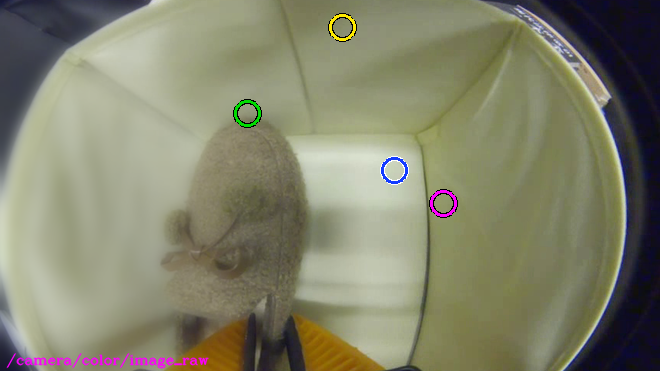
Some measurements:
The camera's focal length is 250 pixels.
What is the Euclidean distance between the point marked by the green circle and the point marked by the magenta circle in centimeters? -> 15 cm
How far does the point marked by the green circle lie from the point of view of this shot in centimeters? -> 16 cm
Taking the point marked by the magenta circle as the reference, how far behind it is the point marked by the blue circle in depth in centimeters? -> 3 cm
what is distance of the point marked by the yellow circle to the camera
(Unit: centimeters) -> 8 cm
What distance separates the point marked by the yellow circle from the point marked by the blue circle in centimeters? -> 13 cm
